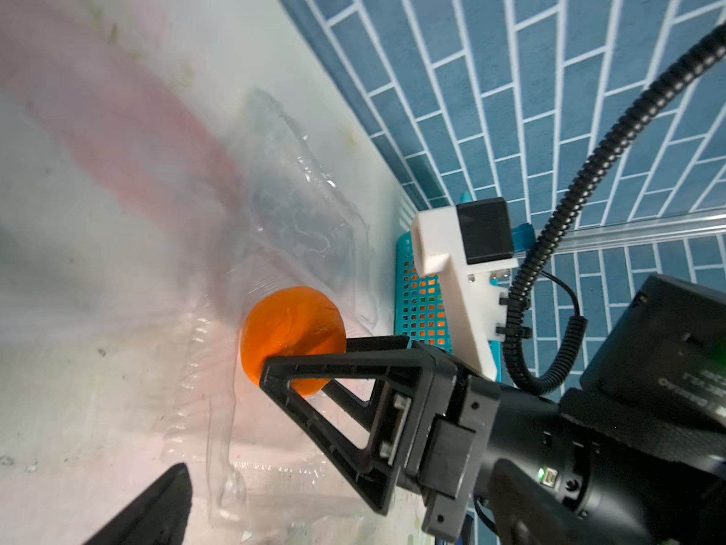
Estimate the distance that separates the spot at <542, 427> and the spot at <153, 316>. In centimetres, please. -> 20.1
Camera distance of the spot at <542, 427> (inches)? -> 5.5
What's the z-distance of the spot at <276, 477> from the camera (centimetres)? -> 22.5
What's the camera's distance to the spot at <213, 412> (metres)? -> 0.183
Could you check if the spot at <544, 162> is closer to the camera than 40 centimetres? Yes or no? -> No.
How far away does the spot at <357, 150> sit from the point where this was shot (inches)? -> 15.1
